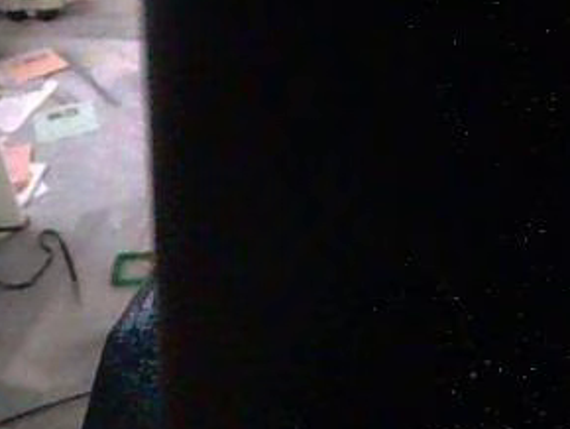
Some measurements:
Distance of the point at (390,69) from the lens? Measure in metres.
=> In this image, the depth of the point at (390,69) is roughly 0.053 m.
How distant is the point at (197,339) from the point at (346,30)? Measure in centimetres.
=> The distance separating the point at (346,30) and the point at (197,339) is roughly 2.5 cm.
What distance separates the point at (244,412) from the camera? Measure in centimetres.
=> In camera coordinates, the point at (244,412) has a depth of 6.3 cm.
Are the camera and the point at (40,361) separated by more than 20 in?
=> yes
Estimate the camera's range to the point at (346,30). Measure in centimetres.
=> The distance from the camera to the point at (346,30) is 5.2 cm.
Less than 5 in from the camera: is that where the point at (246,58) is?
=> yes
